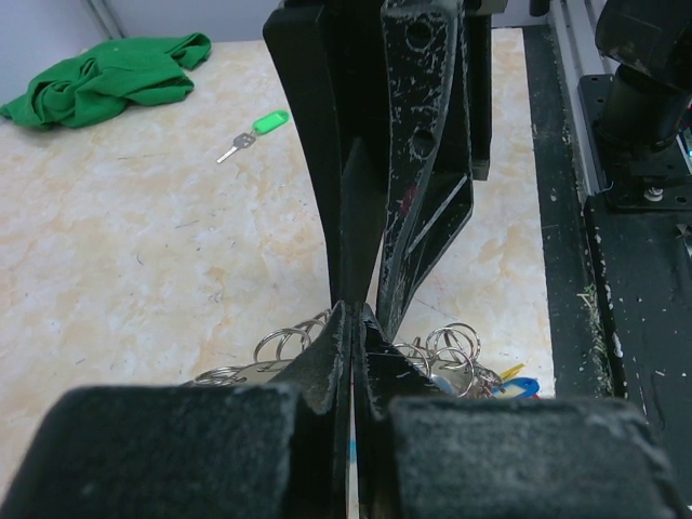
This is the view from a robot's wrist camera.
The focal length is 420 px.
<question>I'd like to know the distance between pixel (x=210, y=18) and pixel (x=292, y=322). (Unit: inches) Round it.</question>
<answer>24 in or so.</answer>
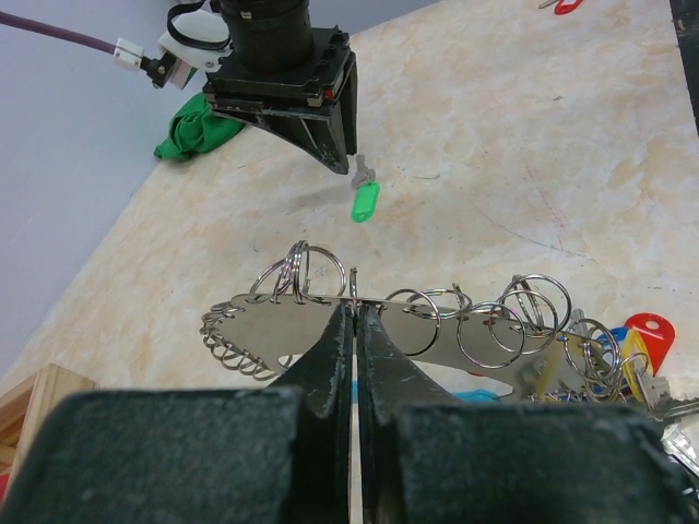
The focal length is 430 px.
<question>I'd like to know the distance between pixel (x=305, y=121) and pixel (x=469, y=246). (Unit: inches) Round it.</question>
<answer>6 in or so.</answer>
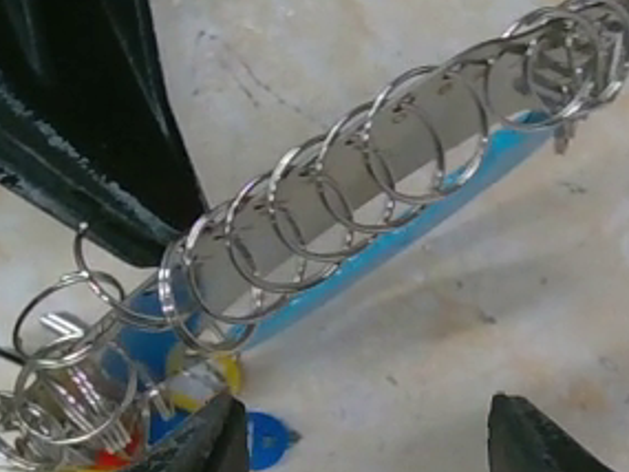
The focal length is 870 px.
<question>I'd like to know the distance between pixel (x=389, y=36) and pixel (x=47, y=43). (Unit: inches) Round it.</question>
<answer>7 in or so.</answer>
